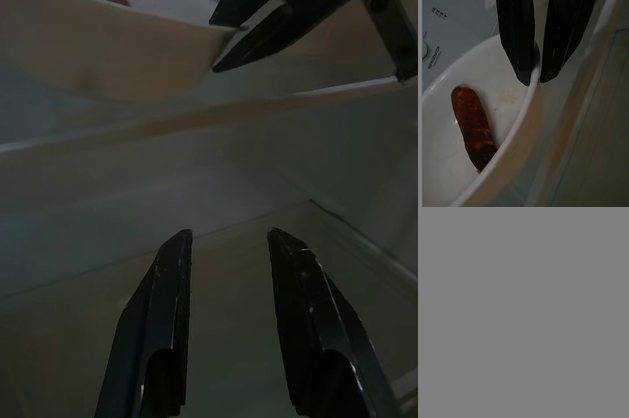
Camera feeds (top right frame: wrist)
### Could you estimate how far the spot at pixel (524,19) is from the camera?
62 mm.

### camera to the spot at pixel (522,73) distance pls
80 mm.

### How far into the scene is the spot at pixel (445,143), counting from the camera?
166 mm.

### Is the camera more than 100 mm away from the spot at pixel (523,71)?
Nope.

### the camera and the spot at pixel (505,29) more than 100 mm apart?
Nope.

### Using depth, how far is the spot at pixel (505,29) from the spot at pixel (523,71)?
20 mm.

